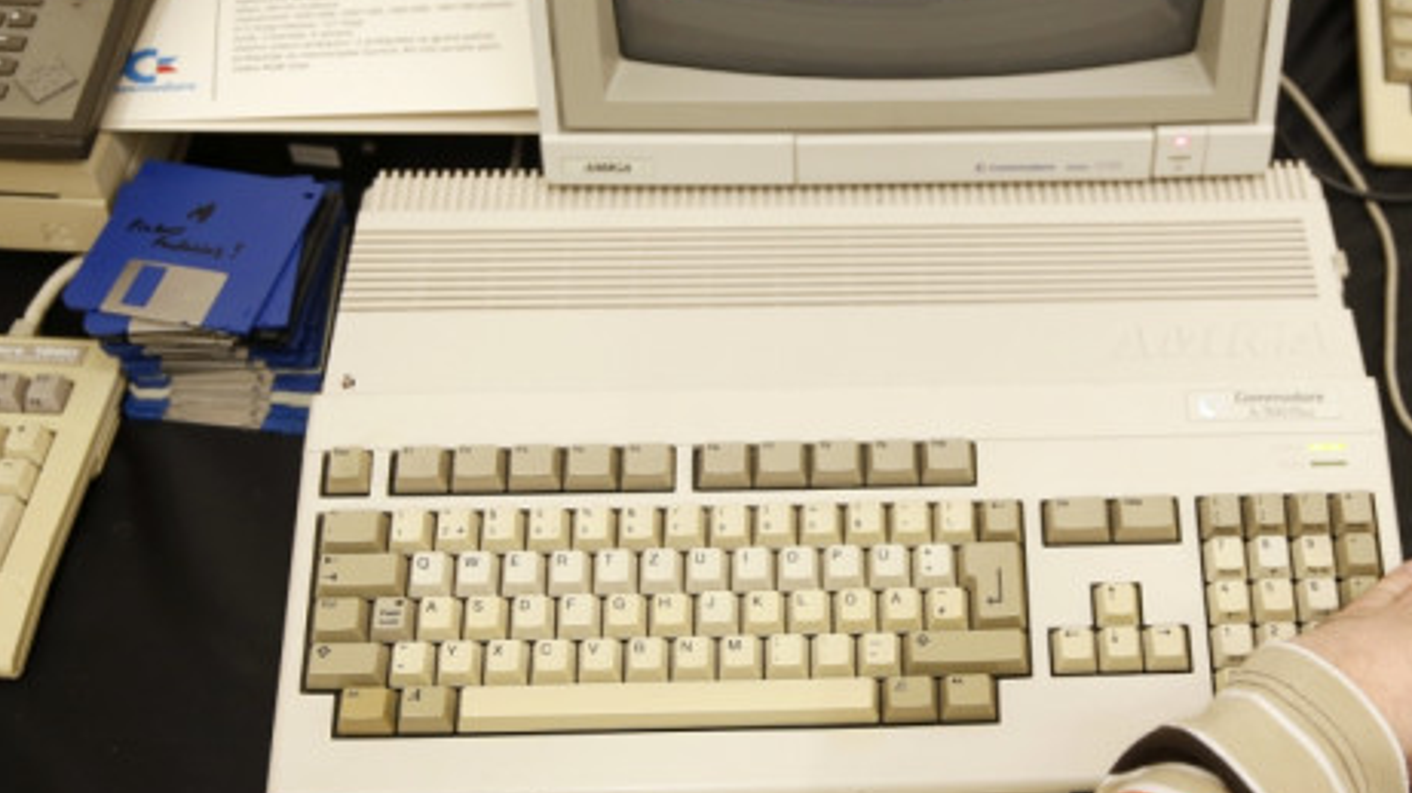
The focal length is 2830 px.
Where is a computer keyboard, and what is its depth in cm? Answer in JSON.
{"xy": [810, 482], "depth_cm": 121.0}
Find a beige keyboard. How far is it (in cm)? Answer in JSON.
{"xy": [773, 589], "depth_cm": 118.3}
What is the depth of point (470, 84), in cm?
130.8
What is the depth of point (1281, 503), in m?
1.21
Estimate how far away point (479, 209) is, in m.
1.29
